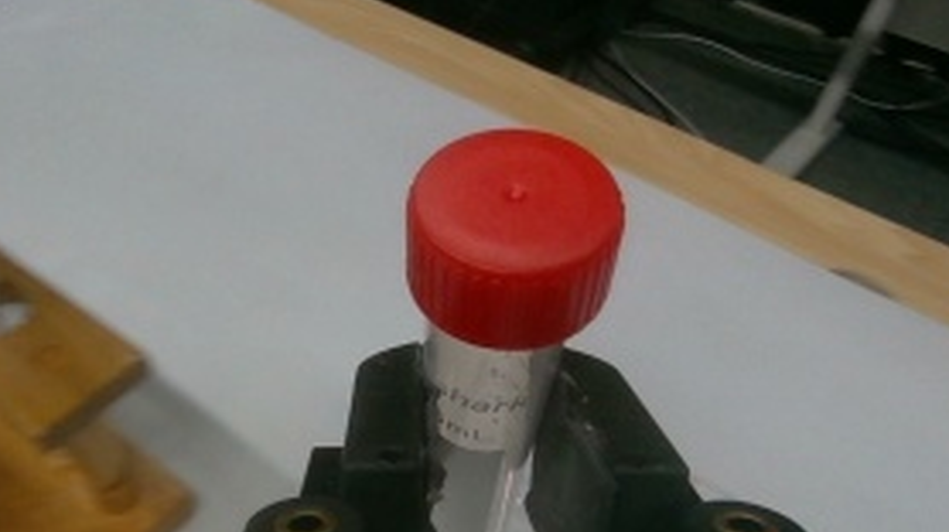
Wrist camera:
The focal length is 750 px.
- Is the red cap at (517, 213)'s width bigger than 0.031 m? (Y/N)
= N.
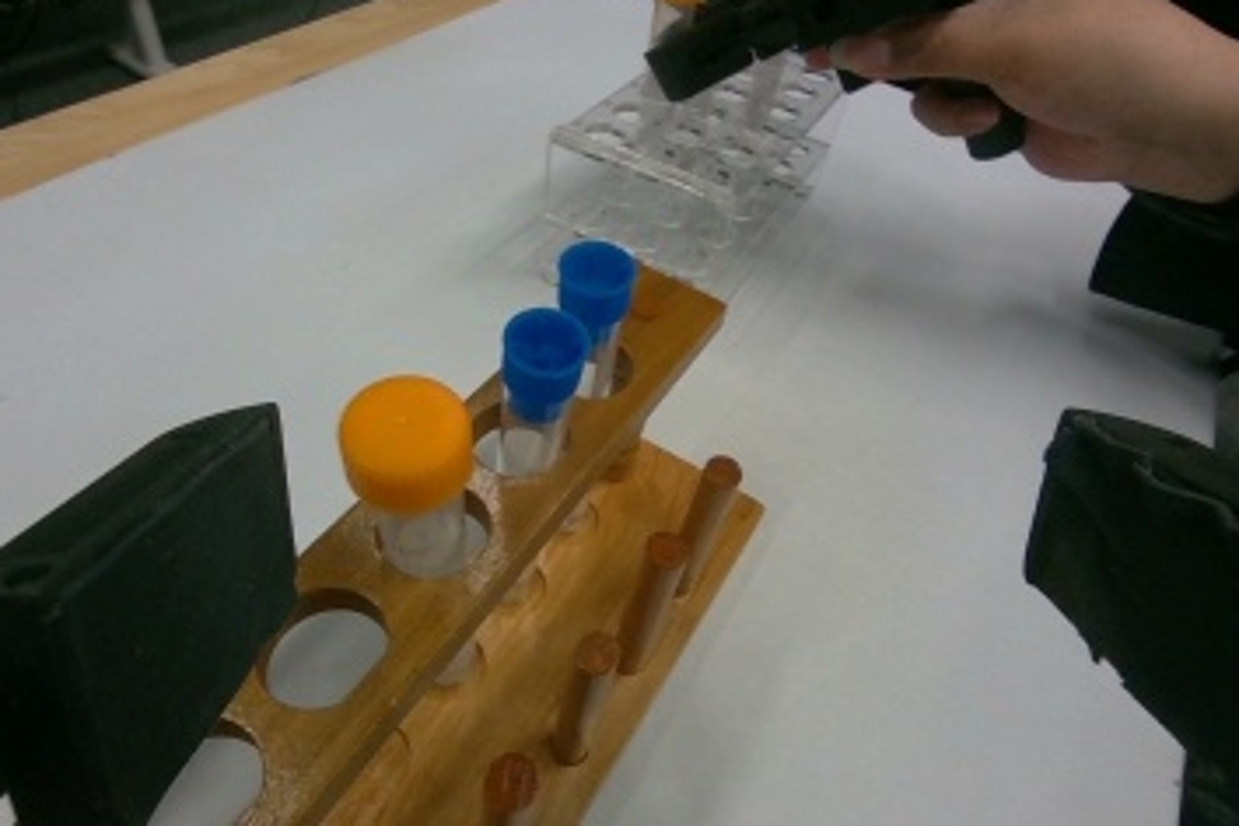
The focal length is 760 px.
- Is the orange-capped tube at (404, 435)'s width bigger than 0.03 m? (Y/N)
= N.
